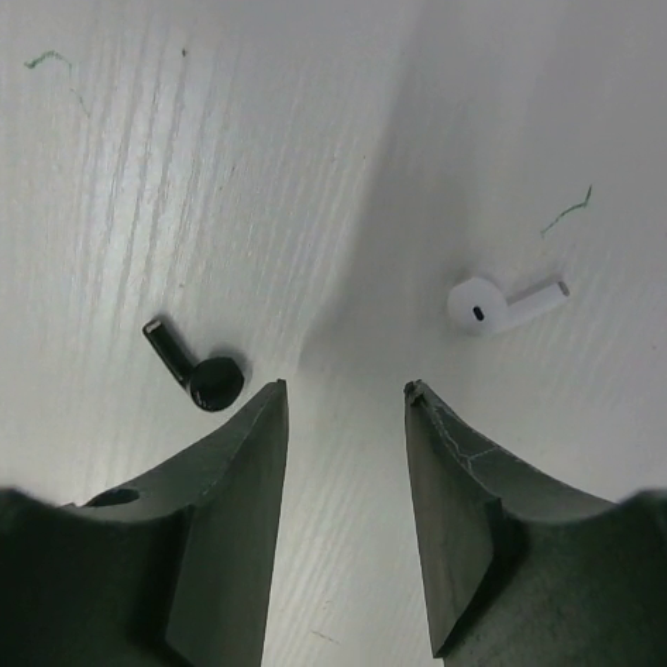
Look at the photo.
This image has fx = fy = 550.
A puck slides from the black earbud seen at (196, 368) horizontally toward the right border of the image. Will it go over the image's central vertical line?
Yes
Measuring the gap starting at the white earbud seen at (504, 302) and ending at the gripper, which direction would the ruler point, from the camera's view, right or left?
Left
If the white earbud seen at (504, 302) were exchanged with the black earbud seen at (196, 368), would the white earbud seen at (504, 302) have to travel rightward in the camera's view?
No
